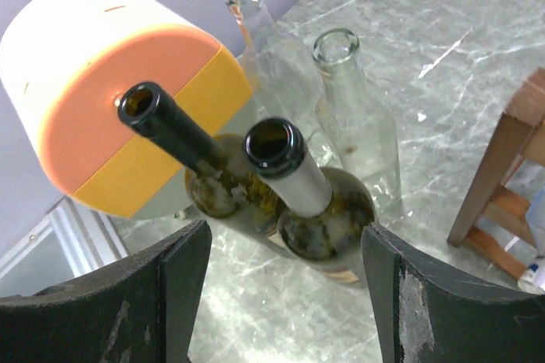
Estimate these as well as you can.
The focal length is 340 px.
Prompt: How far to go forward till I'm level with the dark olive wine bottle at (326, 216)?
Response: 1.7 inches

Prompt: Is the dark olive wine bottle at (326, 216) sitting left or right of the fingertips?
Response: right

